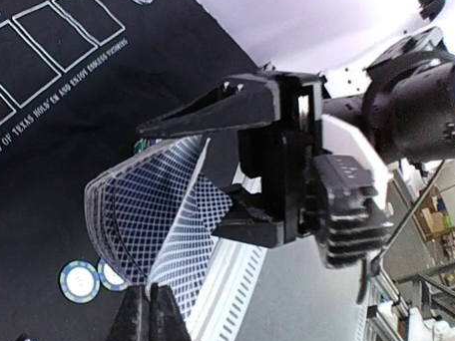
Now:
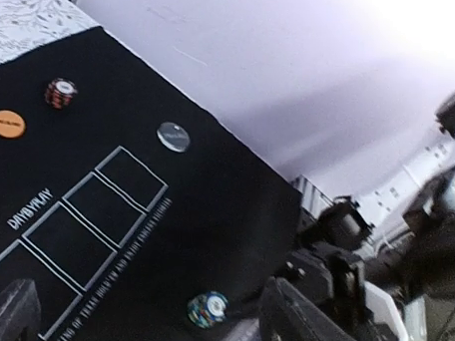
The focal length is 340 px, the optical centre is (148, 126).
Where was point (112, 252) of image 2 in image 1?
[56, 76]
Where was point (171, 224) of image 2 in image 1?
[124, 63]
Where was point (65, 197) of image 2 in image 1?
[14, 18]
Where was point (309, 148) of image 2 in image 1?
[280, 33]
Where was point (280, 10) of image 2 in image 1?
out of view
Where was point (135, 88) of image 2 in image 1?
out of view
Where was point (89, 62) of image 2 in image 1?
out of view
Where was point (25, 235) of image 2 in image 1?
out of view
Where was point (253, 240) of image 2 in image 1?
hidden
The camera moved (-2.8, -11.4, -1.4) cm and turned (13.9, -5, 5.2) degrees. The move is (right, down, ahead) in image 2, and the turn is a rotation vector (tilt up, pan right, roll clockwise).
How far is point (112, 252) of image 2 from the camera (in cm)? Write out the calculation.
In image 1: (56, 76)
Lens distortion: too large to triangulate
Estimated depth: about 40.5 cm
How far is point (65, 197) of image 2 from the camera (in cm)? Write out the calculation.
In image 1: (14, 18)
Lens distortion: too large to triangulate
Estimated depth: about 42.5 cm
